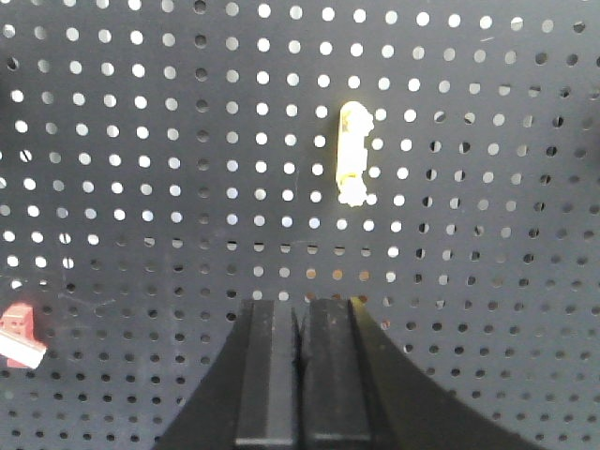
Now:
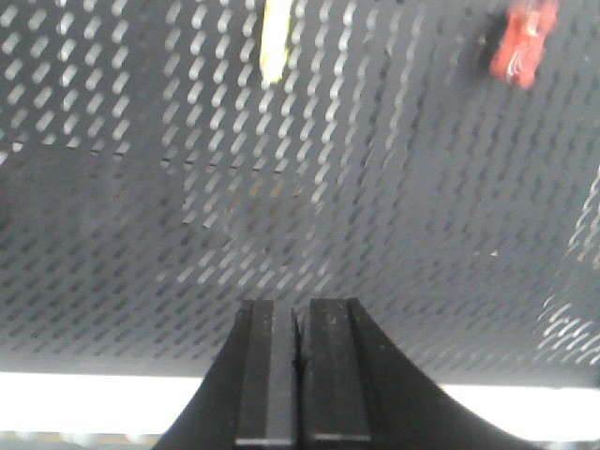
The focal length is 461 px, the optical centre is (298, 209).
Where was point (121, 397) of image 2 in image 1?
out of view
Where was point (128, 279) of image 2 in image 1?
hidden
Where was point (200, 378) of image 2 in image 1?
out of view
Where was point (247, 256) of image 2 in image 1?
hidden
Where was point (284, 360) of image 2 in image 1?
on the gripper
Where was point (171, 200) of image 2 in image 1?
hidden
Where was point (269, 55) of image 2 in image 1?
[349, 172]
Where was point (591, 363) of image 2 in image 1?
out of view
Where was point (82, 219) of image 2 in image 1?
[141, 355]
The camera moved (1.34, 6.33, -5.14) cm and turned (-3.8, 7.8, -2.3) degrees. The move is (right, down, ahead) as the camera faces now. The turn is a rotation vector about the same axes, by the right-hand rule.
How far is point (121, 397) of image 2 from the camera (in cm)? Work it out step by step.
Same point in image 1: out of view, so can't triangulate
Depth by eye: about 39.1 cm
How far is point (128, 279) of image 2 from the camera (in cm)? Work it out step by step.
Same point in image 1: hidden, so can't triangulate
Depth by eye: about 36.6 cm
